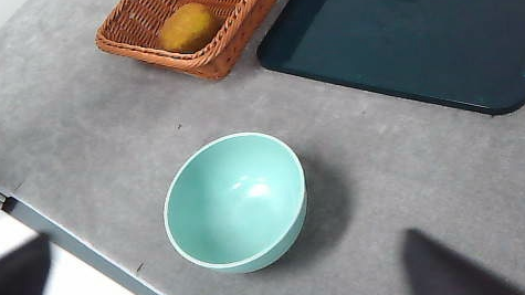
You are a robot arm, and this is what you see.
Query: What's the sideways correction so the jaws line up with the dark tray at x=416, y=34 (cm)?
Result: 18.2 cm right
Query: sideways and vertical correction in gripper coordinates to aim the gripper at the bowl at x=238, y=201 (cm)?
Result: 1.0 cm right, 15.4 cm down
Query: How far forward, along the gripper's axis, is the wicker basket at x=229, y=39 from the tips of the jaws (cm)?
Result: 40.4 cm
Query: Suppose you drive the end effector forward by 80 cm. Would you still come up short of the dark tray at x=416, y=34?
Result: nope
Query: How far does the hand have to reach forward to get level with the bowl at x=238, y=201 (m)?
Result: 0.289 m
